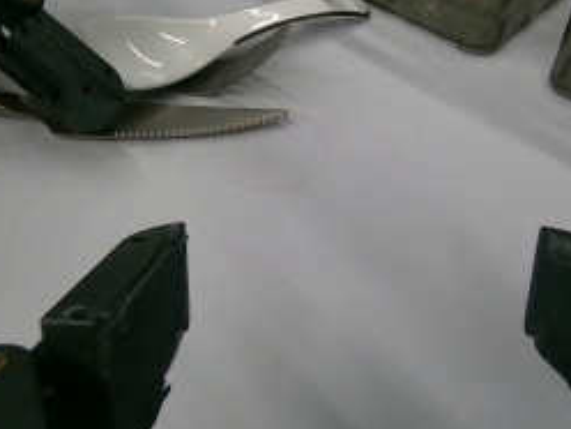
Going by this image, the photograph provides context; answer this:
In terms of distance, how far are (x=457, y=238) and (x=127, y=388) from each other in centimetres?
11.8

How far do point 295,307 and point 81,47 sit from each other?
0.124 m

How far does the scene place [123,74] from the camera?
213 millimetres

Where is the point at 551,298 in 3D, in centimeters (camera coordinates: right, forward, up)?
(4.7, 8.7, -1.5)

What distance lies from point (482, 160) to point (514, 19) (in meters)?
0.076

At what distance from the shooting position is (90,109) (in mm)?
190

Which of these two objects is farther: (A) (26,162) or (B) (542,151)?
(A) (26,162)

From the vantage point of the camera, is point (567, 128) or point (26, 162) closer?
point (567, 128)

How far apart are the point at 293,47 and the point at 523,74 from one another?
10.0 centimetres

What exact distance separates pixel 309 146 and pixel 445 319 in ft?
0.272

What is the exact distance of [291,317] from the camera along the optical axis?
14.9cm

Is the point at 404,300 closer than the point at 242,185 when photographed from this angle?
Yes

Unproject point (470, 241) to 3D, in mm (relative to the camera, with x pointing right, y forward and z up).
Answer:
(59, 156, -8)

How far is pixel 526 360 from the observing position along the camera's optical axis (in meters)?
0.131

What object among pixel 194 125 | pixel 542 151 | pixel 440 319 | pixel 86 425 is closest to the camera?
pixel 86 425

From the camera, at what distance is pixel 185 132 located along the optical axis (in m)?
0.201

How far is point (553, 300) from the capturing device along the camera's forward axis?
0.086 m

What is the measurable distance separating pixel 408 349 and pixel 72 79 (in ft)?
0.483

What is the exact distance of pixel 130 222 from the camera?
18.0cm

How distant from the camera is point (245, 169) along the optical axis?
0.188 m

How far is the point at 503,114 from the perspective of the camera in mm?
187

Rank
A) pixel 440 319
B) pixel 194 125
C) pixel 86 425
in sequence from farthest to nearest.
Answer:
1. pixel 194 125
2. pixel 440 319
3. pixel 86 425

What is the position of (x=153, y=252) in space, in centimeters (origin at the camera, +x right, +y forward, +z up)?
(-2.1, 8.3, -0.6)
